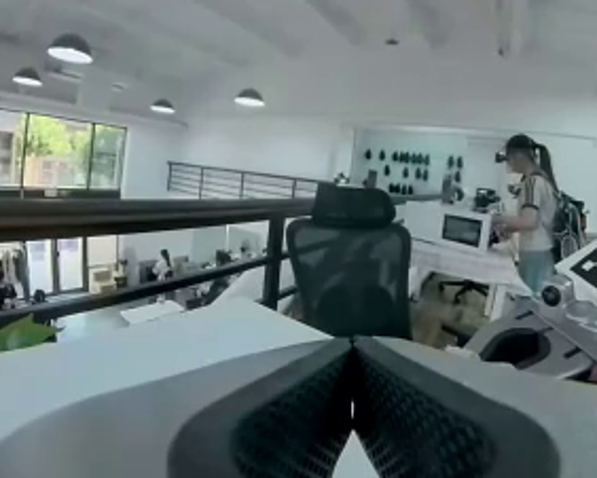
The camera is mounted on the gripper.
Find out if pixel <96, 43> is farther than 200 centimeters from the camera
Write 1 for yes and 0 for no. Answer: 1
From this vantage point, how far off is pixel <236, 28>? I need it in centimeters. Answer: Roughly 453.4 centimeters.
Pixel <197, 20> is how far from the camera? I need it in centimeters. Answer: It's 429.6 centimeters away.
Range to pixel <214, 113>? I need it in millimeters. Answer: I'd estimate 6568 millimeters.
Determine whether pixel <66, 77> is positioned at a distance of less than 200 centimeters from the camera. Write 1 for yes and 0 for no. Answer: 0
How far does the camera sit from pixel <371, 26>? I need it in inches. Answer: It's roughly 164.0 inches from the lens.
